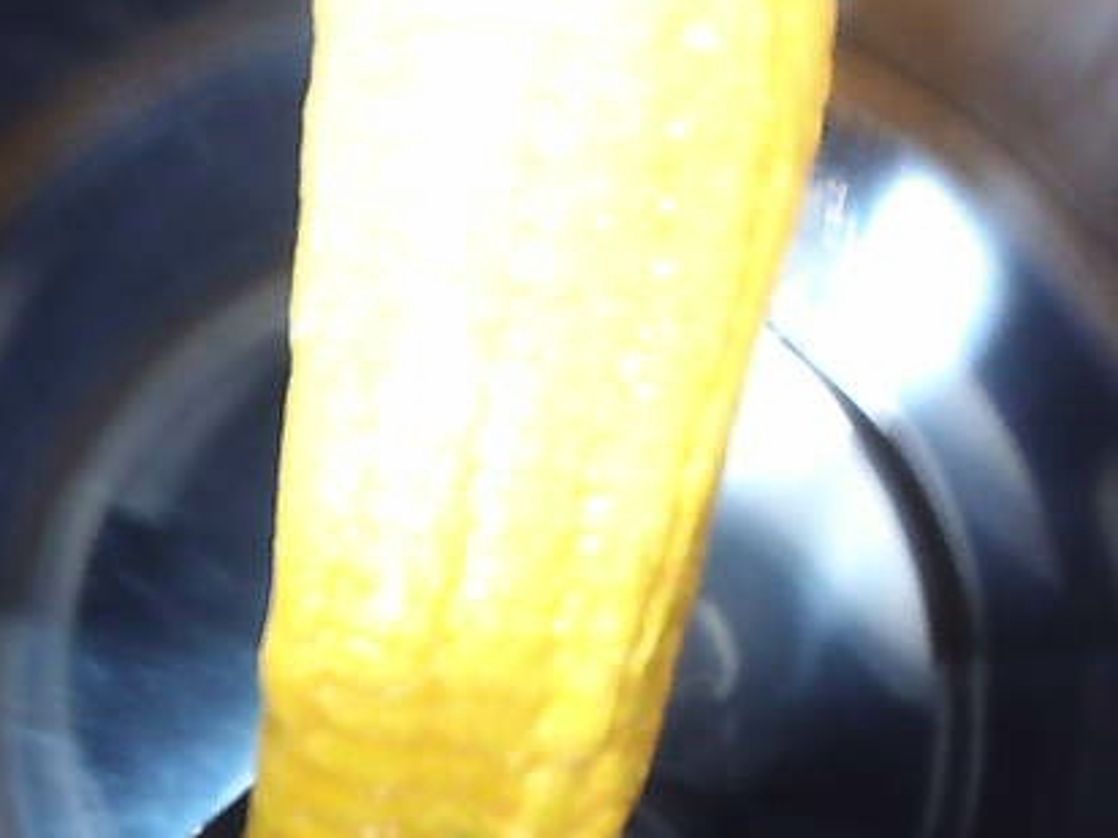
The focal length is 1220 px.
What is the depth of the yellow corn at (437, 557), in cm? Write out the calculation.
Actual span ≈ 3.7 cm
Edges: (276, 544), (695, 578)
Span in pixels = √((695 - 276)² + (578 - 544)²) = 420 px
Depth = focal length · actual span / span in pixels = 1220 · 3.7 / 420 = 10.7 cm
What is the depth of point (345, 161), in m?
0.10
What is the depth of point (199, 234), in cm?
17.1
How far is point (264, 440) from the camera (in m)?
0.19
